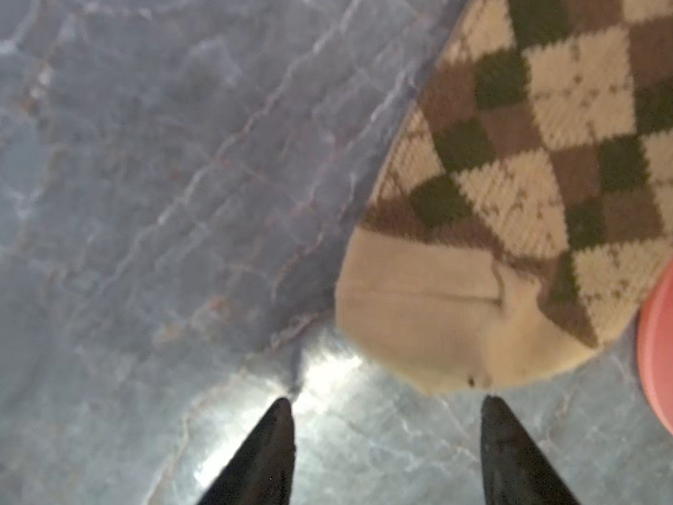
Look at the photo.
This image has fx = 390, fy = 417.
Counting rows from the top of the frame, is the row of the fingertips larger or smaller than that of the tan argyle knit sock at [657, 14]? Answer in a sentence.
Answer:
The row number is larger for the fingertips.
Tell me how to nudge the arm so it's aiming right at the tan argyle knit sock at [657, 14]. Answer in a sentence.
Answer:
That's 5.9 centimeters to the right and 8.4 centimeters up.
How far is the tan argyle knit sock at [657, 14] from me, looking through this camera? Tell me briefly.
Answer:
About 8.6 centimeters from the camera.
